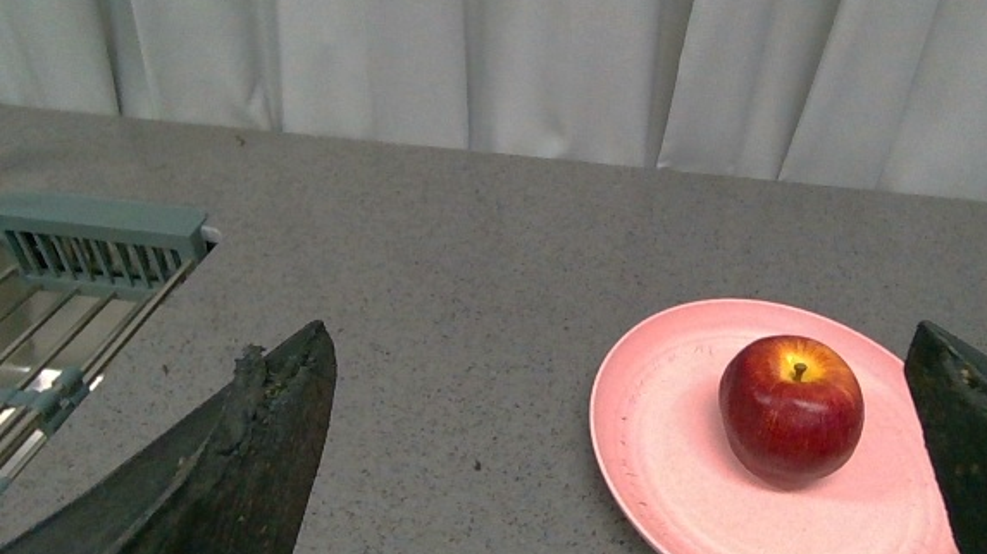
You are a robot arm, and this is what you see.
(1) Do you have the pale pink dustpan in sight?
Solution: no
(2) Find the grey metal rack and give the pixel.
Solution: (86, 262)
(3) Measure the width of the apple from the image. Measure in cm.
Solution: 7.8 centimetres
